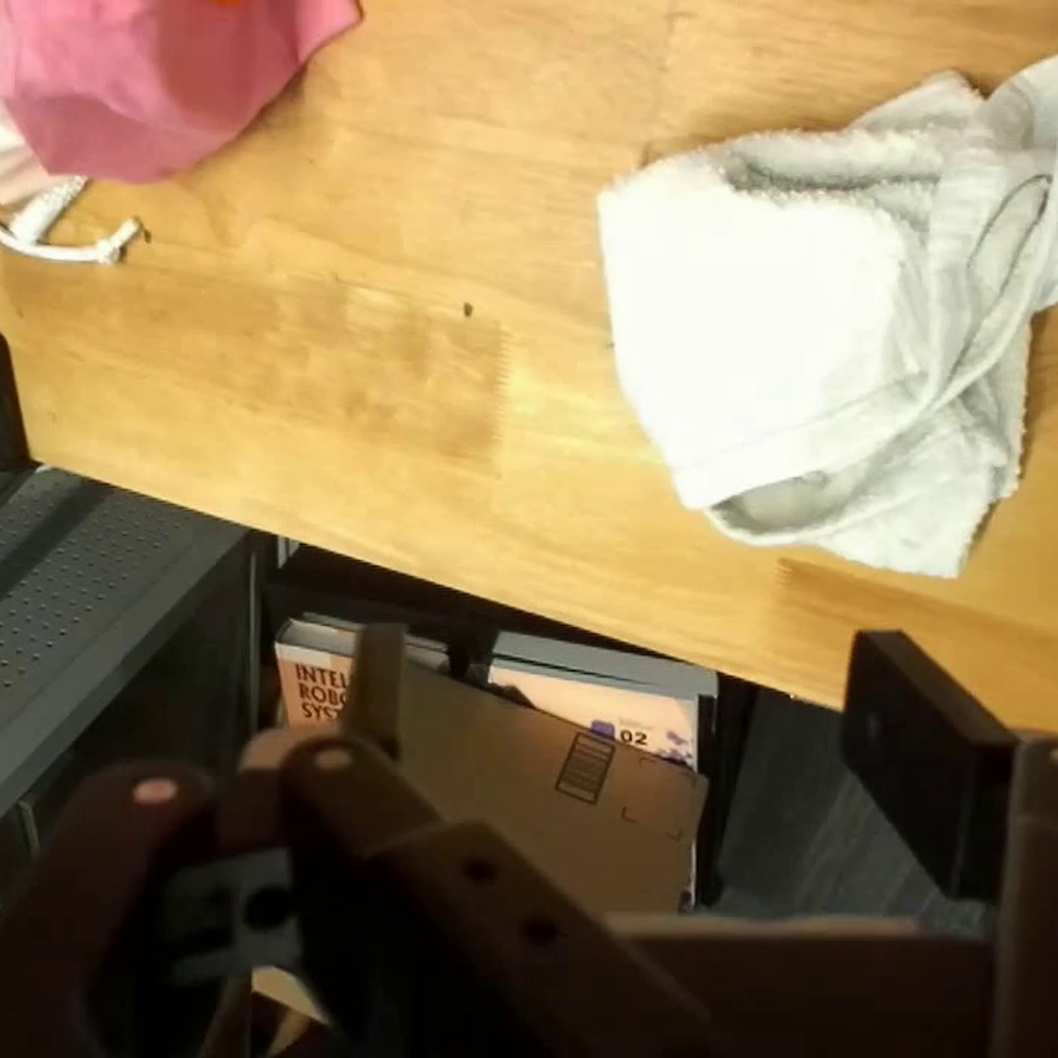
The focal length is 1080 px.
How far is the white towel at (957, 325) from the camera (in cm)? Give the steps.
Actual size ~ 13.2 cm
Edges: (878, 109), (1016, 484)
Apparent size = sqrt((1016 - 878)**2 + (484 - 109)**2) = 400 px
Depth = focal length * actual size / apparent size = 1080 * 13.2 / 400 = 35.6 cm
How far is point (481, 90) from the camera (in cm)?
40.7
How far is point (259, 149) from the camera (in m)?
0.46
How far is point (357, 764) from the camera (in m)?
0.12
